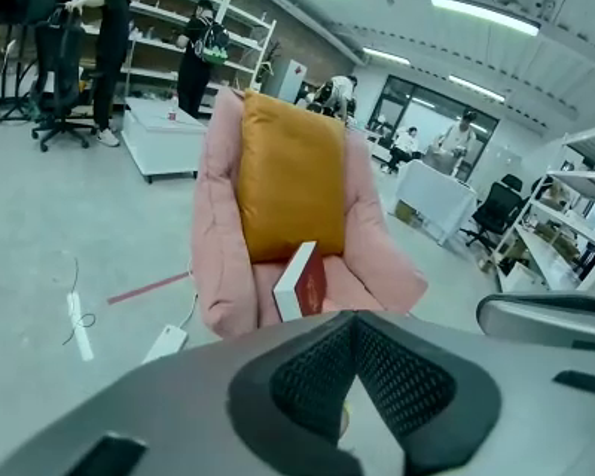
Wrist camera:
Question: Find the book and give the pixel.
Answer: (299, 278)

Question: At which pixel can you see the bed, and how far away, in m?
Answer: can't see any bed

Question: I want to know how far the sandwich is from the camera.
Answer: sandwich not visible

